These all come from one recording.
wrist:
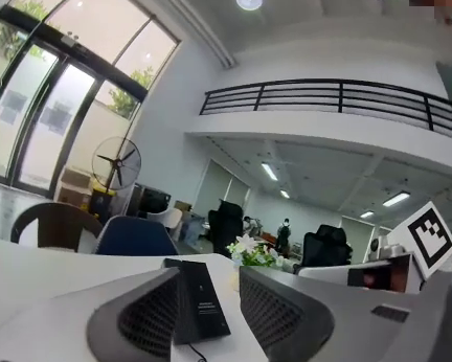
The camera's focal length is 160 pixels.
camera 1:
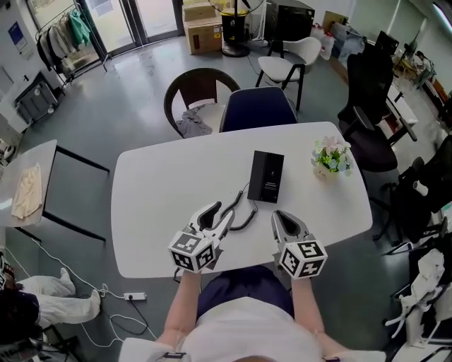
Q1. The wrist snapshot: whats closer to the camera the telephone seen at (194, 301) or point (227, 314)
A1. The telephone seen at (194, 301) is nearer the lens.

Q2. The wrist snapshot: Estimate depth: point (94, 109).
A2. It's 2.22 metres away.

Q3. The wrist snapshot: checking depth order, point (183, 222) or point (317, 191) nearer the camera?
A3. Point (183, 222) is nearer.

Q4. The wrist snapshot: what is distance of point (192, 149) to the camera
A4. Depth: 3.92 metres.

